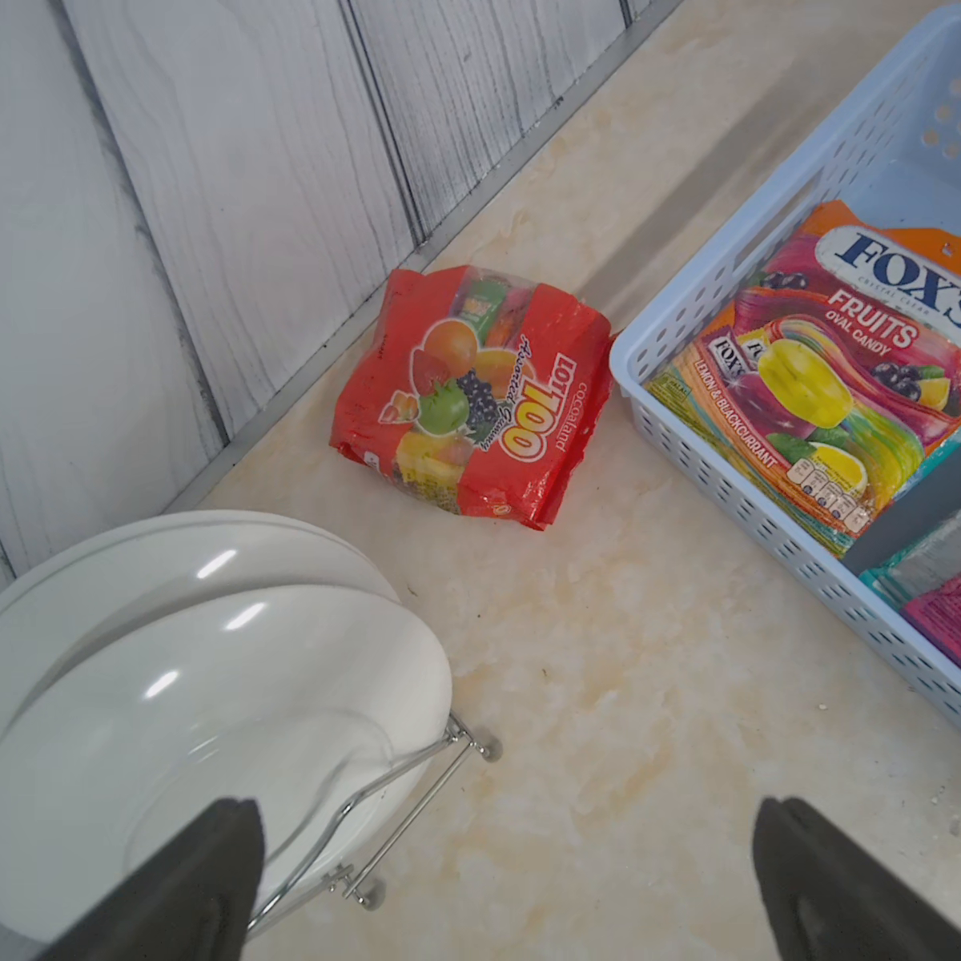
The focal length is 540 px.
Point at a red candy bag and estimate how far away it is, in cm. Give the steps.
Location: (480, 385)
Endpoints: (429, 501), (522, 280)
Size in the image = sqrt((522 - 429)**2 + (501 - 280)**2) = 240 px
Physical size ~ 14.2 cm
Distance = focal length * physical size / size in the image = 540 * 14.2 / 240 = 31.9 cm
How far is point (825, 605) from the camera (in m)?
0.308
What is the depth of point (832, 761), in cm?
29.2
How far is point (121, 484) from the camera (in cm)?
42.1
